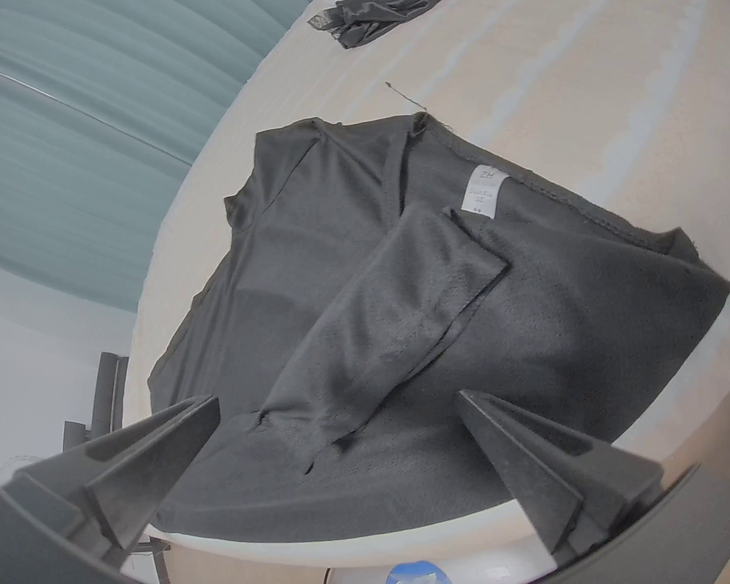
[request] What is the depth value of point (533, 395)? Answer in m.
[reply] 0.085m.
[request] Checking: how far is point (111, 160) from my camera right now? Answer in m.
[reply] 0.989m.
[request] Estimate the camera's range to point (452, 482). Answer in m.
[reply] 0.092m.
[request] I want the one farther from the camera, point (285, 473) or point (346, 34).
[reply] Point (346, 34).
[request] Where along the depth axis is point (111, 413), counting from the camera? Answer in m.
[reply] 1.277m.
[request] What's the distance to point (417, 461) from the camera position? Answer in m.
[reply] 0.103m.
[request] how far away is point (111, 160) from point (346, 34)
Answer in m.
[reply] 1.719m.
